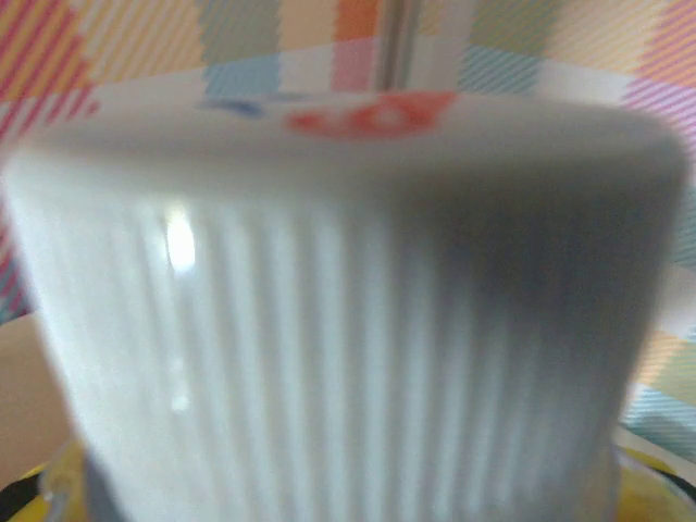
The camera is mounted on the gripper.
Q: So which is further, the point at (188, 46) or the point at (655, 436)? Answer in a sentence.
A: The point at (655, 436) is more distant.
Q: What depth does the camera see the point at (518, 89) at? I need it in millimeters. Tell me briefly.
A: 481mm or so.
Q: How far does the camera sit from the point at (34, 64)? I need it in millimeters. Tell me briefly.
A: 225mm from the camera.
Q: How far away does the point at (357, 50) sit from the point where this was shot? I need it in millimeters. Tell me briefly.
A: Around 478mm.
